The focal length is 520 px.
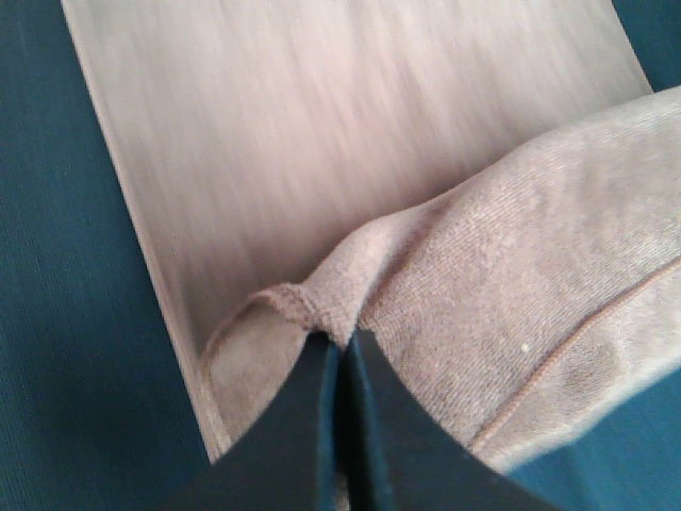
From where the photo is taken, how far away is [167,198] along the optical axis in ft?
0.741

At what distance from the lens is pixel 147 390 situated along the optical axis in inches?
8.30

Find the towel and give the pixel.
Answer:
(320, 160)

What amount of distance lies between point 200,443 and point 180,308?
0.177 ft

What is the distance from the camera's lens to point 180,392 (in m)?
0.213

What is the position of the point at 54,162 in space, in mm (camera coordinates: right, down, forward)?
(-119, -29, 223)

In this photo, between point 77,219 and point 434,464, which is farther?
point 77,219

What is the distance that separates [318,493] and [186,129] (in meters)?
0.201

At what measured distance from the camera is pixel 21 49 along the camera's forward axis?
22.9 cm

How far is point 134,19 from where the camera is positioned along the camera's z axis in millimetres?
242

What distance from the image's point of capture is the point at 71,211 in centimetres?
22.0

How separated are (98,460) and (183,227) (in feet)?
0.312

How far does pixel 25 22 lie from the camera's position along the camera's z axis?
0.761 ft

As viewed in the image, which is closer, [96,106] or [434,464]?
[434,464]

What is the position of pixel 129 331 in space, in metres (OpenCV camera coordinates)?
(-0.085, 0.040, 0.215)

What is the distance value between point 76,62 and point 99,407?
146 millimetres

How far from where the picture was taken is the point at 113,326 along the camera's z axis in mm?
214
